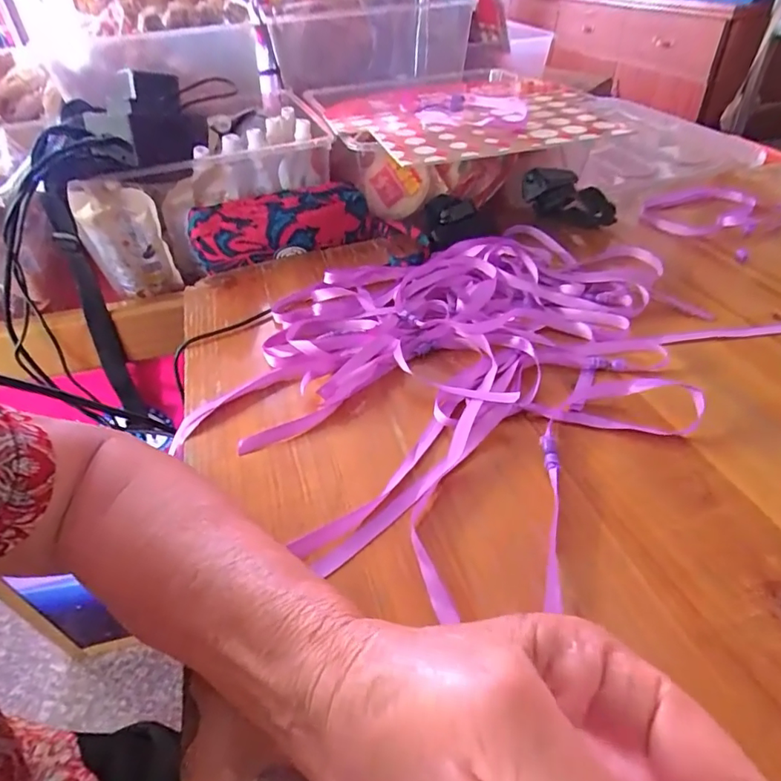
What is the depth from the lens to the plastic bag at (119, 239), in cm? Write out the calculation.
Opposite edges: (102, 180), (145, 296)
Real size across the line of sight: about 13.2 cm
Size in pixels = sqrt((145 - 102)^2 + (296 - 180)^2) = 124 px
Focal length: about 510 px
Distance from the camera = focal length * real size / size in pixels = 510 * 13.2 / 124 = 54.3 cm
